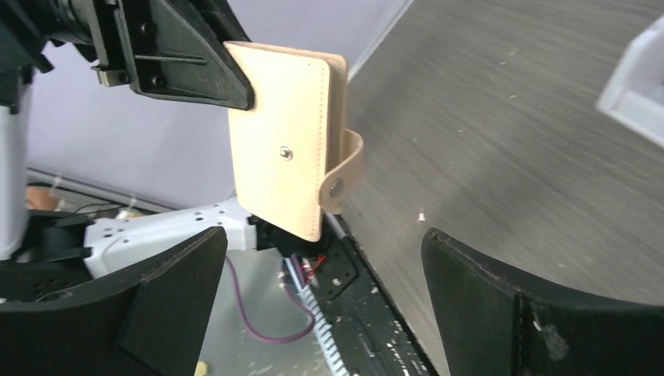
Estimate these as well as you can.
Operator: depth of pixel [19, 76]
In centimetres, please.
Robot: 25.1 centimetres
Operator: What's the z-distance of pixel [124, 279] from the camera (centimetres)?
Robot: 8.6 centimetres
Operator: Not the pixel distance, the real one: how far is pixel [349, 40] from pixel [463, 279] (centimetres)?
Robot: 68.6 centimetres
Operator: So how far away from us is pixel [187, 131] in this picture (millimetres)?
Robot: 682 millimetres
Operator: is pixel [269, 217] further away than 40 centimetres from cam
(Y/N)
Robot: N
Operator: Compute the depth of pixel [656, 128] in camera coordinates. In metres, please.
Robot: 0.282 metres
